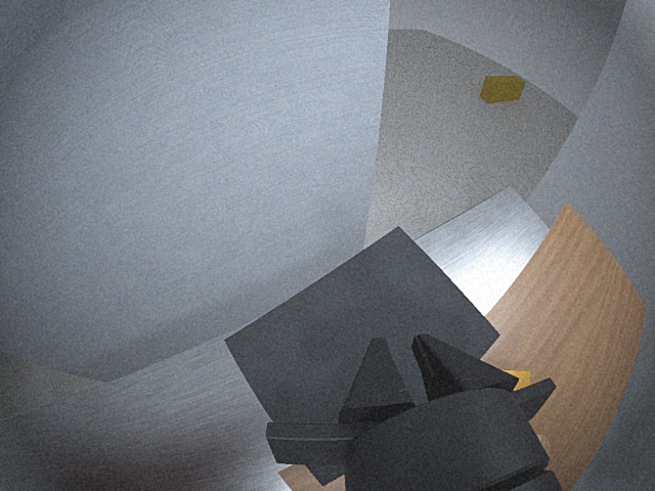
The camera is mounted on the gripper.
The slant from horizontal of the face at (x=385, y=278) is 0°.
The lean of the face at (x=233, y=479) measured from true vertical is 90°.
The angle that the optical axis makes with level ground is 59°.
